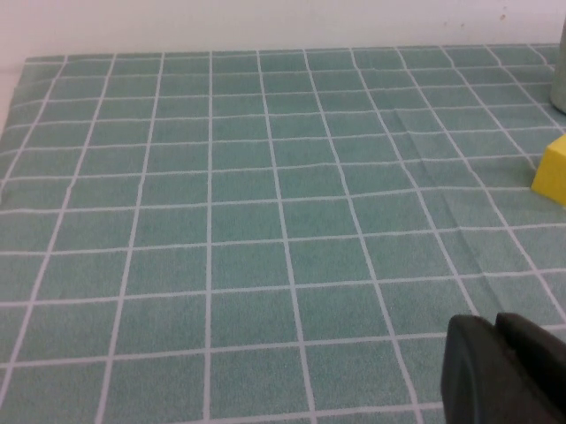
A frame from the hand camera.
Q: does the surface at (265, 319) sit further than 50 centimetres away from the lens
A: no
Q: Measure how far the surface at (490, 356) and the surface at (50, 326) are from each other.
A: 26 centimetres
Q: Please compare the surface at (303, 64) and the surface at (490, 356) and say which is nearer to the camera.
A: the surface at (490, 356)
